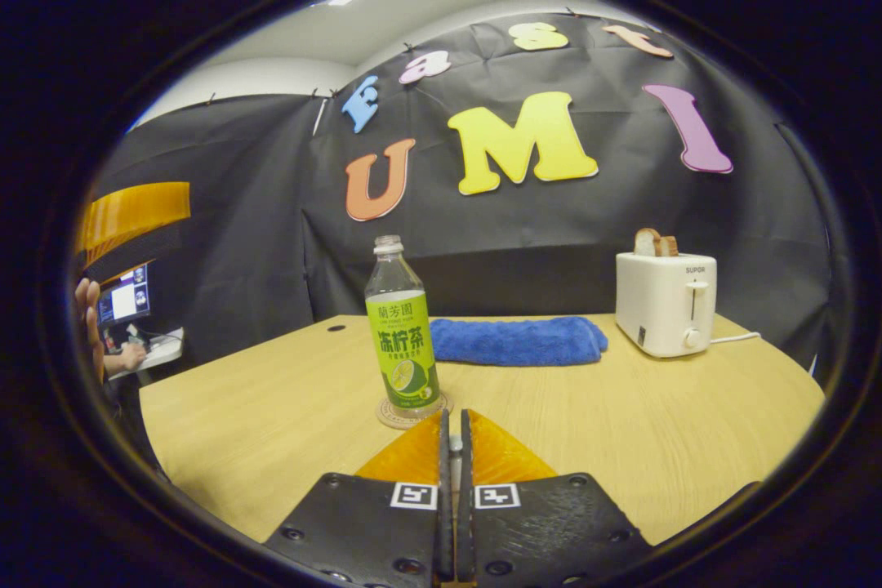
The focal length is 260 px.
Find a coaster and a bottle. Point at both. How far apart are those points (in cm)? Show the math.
Coaster: pixel (391, 418), depth ≈ 25.3 cm
Bottle: pixel (402, 335), depth ≈ 23.8 cm
Gap across the image ≈ 11.1 cm
Depth gap = 25.3 - 23.8 = 1.5 cm
Straight-line distance = sqrt(gap across the image^2 + depth gap^2) = sqrt(11.1^2 + 1.5^2) = 11.2 cm
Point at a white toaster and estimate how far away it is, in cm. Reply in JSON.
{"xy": [666, 304], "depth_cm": 26.8}
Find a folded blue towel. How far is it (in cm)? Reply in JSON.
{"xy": [518, 340], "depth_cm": 42.3}
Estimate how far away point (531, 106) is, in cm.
46.8
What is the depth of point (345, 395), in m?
0.31
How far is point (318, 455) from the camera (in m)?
0.19
